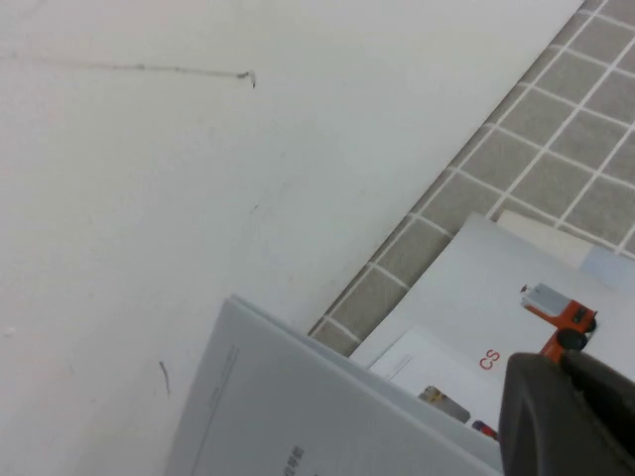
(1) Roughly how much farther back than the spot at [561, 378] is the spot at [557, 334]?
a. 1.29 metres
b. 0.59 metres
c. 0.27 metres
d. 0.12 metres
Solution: c. 0.27 metres
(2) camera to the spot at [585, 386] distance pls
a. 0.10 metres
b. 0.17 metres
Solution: a. 0.10 metres
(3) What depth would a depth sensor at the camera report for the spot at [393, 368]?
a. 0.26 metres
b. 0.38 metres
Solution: b. 0.38 metres
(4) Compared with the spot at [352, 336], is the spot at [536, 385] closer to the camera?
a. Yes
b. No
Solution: a. Yes
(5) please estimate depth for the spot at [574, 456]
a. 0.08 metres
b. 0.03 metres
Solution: a. 0.08 metres
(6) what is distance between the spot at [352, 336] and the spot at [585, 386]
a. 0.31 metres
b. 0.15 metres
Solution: a. 0.31 metres
